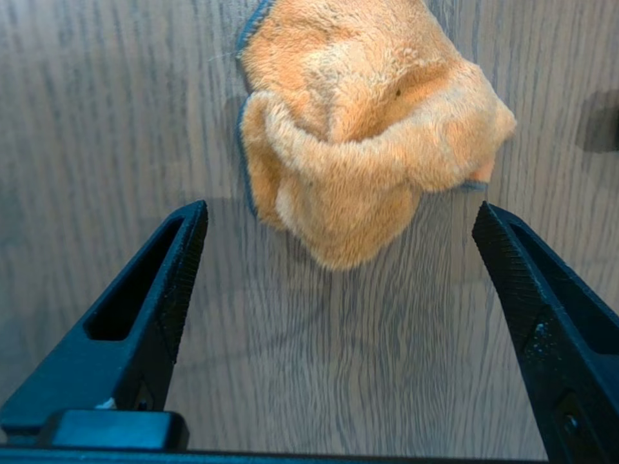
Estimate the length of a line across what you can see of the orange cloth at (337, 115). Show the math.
Actual size ~ 12.2 cm
Opposite edges: (248, 174), (450, 42)
Size in pixels = sqrt((450 - 248)**2 + (174 - 42)**2) = 241 px
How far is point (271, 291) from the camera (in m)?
0.243
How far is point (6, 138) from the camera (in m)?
0.193
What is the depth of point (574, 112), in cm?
25.0
